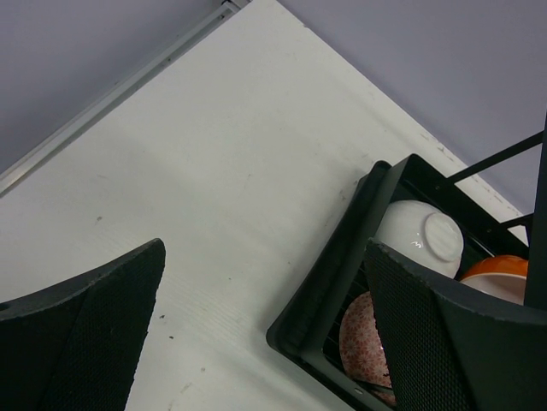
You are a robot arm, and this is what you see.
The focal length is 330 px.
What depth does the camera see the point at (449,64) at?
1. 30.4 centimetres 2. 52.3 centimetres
2
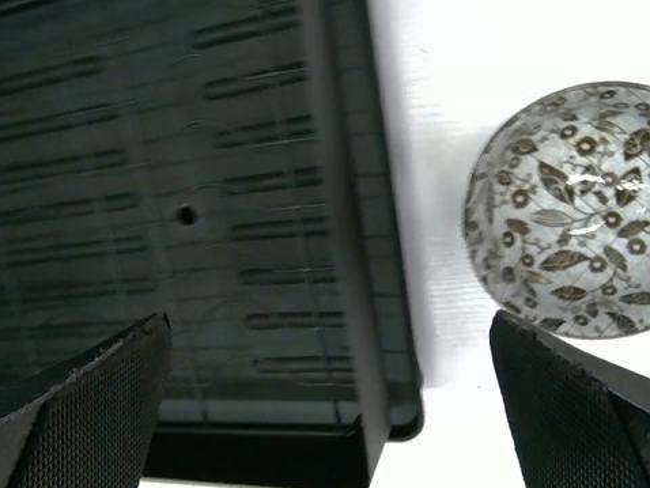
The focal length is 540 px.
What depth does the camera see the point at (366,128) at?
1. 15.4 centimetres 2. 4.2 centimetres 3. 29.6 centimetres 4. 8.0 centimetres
3
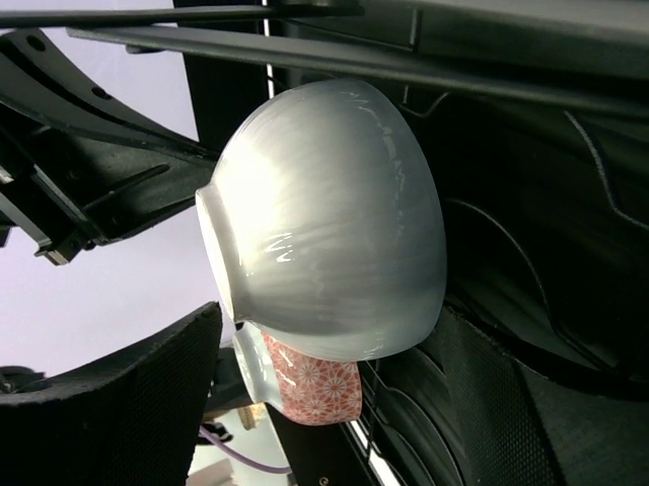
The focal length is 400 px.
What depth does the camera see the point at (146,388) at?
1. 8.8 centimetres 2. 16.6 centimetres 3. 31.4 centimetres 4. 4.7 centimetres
1
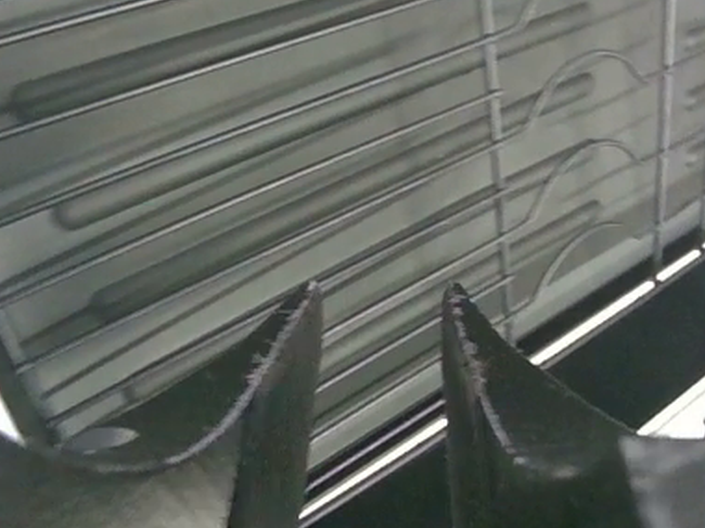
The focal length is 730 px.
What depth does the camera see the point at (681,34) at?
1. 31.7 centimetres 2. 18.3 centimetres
1
